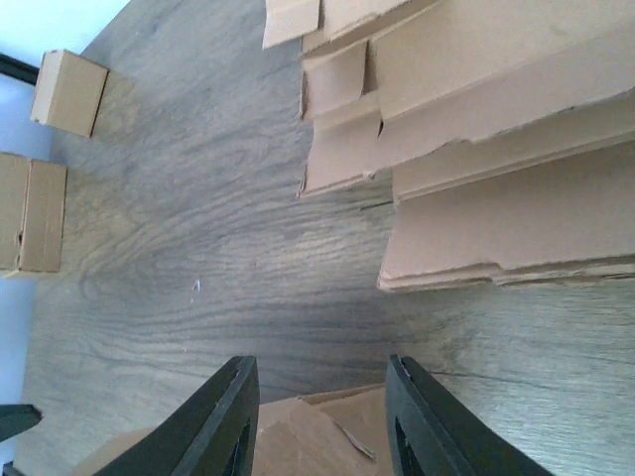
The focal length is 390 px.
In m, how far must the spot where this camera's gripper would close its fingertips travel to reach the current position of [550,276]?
0.110

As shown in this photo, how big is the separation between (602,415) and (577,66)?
15.5cm

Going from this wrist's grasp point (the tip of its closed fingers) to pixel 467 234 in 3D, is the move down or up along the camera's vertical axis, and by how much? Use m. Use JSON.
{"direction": "up", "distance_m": 0.036}

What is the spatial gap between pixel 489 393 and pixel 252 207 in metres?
0.225

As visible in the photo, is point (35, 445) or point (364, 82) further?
point (35, 445)

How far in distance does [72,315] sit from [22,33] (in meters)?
0.511

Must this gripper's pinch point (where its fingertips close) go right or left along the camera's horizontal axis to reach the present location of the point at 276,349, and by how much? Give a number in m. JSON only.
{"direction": "left", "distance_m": 0.032}

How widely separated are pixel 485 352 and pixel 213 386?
16.9 centimetres

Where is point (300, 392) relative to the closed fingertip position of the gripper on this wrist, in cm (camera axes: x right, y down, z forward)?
(-1.3, 7.5, 18.0)

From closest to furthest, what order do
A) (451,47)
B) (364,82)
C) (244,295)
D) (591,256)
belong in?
1. (591,256)
2. (451,47)
3. (364,82)
4. (244,295)

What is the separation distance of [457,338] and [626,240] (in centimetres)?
9.6

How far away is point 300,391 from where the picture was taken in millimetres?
275

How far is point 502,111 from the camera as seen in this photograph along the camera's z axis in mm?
180

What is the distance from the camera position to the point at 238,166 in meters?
0.354

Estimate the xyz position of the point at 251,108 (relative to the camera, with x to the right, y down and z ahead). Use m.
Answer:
(-0.059, -0.118, 0.353)

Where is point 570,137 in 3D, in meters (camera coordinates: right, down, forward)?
(0.121, -0.048, 0.182)

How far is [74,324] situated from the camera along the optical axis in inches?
21.47

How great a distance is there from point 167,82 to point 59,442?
50.7 centimetres

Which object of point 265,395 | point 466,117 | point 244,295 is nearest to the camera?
point 466,117

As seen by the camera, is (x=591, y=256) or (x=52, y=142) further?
(x=52, y=142)

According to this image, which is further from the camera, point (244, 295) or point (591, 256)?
point (244, 295)

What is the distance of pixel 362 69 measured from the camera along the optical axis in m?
0.251

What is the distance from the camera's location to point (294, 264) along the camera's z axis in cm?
29.5

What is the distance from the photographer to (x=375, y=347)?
0.241 m

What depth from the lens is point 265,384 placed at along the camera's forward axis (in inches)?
11.70

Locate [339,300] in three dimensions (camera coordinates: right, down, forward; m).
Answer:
(0.016, 0.043, 0.264)

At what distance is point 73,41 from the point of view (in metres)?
0.693
